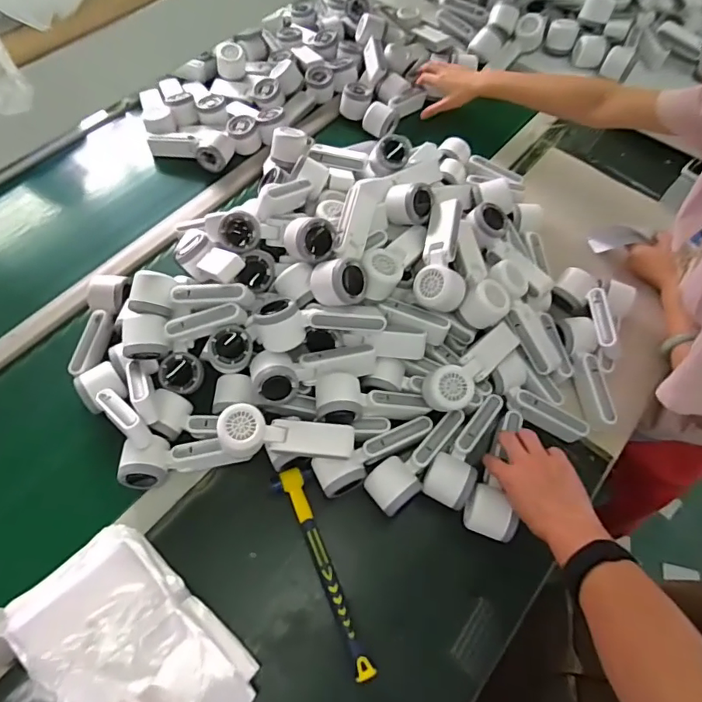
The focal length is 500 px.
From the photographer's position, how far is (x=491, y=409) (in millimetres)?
705

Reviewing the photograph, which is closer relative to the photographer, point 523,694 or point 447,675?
point 447,675

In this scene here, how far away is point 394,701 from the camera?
0.575 m

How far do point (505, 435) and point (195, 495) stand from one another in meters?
0.399

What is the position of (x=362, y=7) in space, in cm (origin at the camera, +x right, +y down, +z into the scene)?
(2.3, -75.4, 107.8)

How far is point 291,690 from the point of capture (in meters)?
0.570

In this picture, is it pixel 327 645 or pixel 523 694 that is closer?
pixel 327 645

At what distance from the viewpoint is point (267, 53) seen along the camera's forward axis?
1062mm

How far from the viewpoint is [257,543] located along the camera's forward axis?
634 mm

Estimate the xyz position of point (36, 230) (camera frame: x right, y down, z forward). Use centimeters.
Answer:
(-70.5, -27.0, 106.6)

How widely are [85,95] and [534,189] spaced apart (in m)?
0.897

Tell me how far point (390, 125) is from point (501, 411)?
58.8cm

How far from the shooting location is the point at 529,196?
0.983 meters

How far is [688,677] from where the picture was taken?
0.365 metres

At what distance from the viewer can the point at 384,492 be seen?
0.640m

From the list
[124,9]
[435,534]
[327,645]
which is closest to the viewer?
[124,9]

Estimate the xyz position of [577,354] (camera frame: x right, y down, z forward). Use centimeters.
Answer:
(33.0, 0.4, 76.7)

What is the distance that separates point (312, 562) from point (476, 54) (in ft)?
3.468

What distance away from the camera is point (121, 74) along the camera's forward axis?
3.126 ft

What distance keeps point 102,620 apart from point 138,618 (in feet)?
0.118

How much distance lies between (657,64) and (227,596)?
1.270m

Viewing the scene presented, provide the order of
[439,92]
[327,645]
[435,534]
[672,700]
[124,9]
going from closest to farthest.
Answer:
[124,9]
[672,700]
[327,645]
[435,534]
[439,92]

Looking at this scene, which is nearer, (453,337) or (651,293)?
(453,337)
